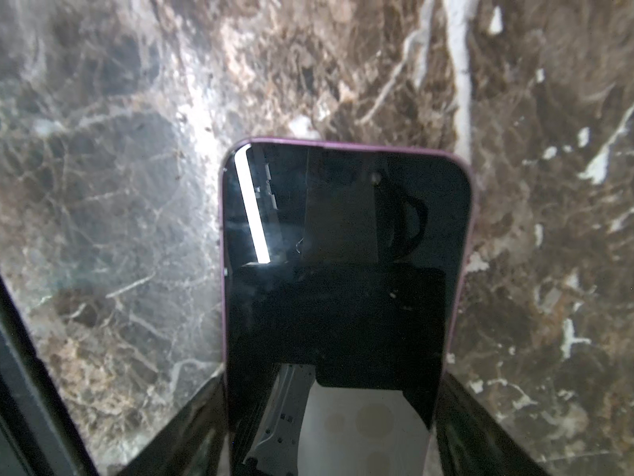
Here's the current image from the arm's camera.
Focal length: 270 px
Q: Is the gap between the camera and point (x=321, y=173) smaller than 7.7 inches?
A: Yep.
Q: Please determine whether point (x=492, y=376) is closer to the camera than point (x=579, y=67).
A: Nope.
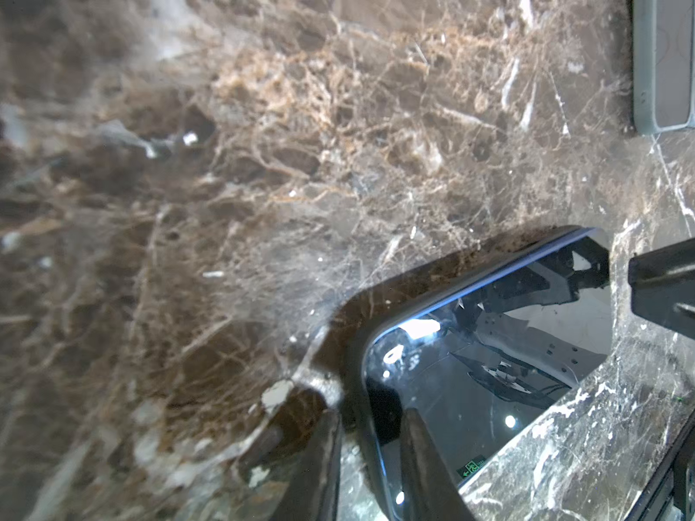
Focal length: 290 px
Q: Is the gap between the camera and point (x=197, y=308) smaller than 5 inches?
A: Yep.
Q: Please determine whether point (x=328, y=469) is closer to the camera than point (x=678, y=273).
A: Yep.
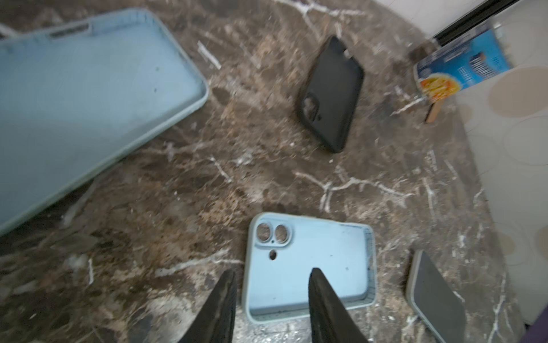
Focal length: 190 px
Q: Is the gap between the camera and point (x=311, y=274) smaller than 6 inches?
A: Yep.
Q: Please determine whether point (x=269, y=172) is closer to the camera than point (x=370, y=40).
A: Yep.
